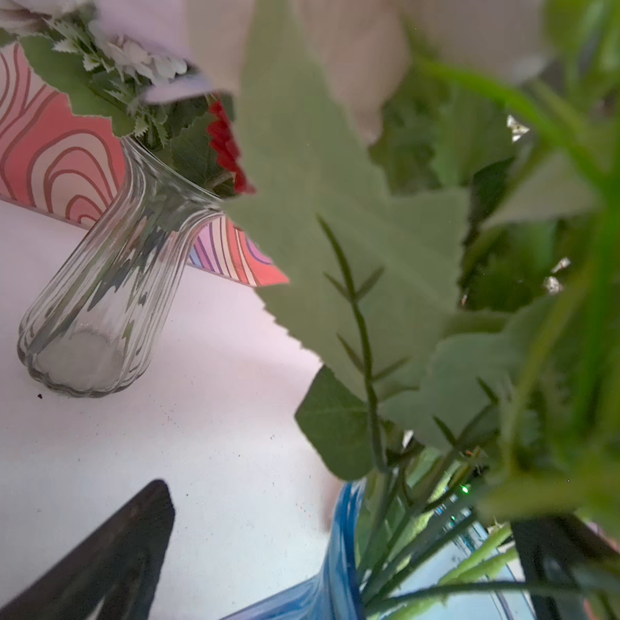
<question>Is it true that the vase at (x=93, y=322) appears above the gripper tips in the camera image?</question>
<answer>Yes.</answer>
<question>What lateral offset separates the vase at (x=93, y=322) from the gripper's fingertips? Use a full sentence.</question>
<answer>To line the gripper up with the vase at (x=93, y=322), it needs to move 0.198 m left.</answer>
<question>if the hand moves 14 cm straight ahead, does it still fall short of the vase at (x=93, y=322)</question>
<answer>yes</answer>
